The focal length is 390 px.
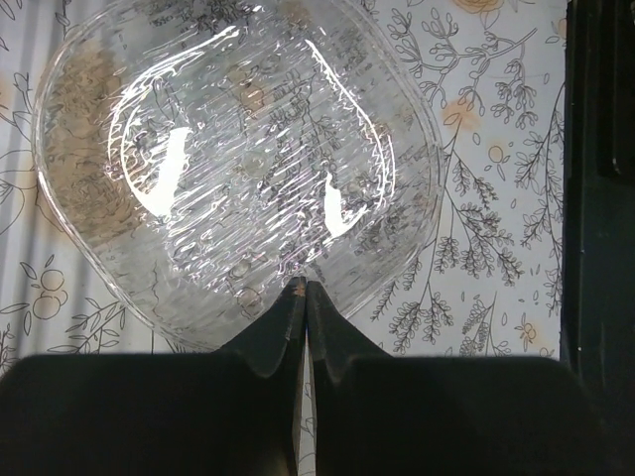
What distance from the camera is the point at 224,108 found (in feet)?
0.56

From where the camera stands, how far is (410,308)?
18.6cm

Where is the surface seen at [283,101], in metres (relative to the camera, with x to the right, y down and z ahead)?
(-0.012, -0.064, 0.176)

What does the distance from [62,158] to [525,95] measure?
23.0 centimetres

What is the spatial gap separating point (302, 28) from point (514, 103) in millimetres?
121

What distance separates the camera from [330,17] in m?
0.19

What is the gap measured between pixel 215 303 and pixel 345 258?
0.200 ft

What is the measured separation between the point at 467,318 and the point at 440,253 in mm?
36

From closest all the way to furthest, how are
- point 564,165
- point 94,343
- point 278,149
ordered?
point 94,343 → point 278,149 → point 564,165

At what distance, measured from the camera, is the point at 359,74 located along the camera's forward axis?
187 millimetres

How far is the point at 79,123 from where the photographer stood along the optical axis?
154 millimetres

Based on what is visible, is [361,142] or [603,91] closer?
[361,142]

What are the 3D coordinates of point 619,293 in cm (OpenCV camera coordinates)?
(17.9, 3.0, 22.1)

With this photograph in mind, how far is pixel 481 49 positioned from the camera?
8.14 inches

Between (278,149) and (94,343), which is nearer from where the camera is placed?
(94,343)

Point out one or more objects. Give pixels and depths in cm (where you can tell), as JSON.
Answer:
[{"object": "glass dish", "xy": [238, 149]}, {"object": "tabletop", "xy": [486, 198], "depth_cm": 20.1}]

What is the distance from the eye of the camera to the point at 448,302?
0.627 feet

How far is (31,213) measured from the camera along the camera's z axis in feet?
0.49
